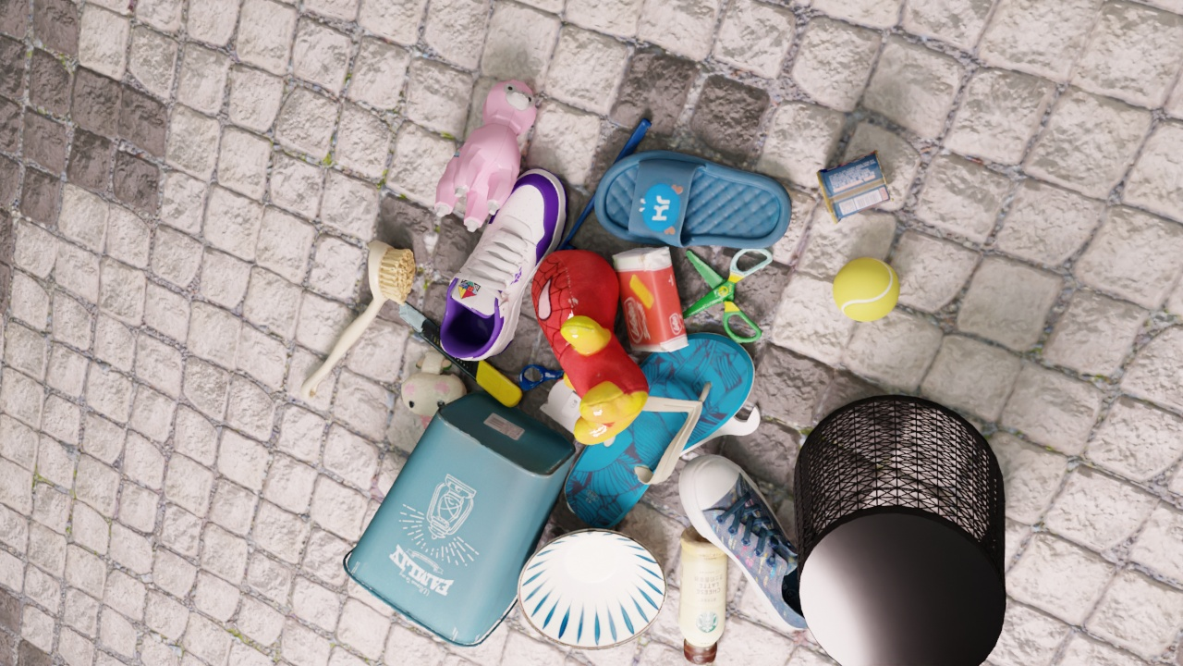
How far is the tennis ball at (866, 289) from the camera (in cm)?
86.2
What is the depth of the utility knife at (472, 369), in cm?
105.7
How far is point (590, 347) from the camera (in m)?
0.883
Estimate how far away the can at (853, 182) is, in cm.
82.7
